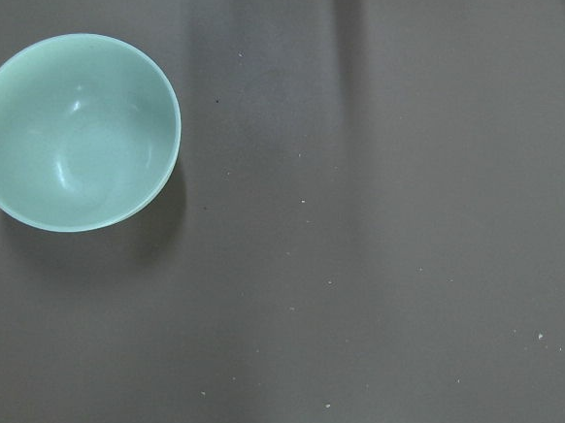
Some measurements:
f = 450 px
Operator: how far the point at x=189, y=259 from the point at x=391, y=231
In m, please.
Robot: 0.155 m
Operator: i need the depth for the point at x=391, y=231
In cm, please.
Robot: Looks like 34.5 cm.
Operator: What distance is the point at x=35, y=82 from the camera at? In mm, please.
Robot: Approximately 315 mm.
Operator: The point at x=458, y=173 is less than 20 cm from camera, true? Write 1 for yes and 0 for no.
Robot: 0
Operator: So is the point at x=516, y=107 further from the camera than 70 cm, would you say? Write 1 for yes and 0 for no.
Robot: 0
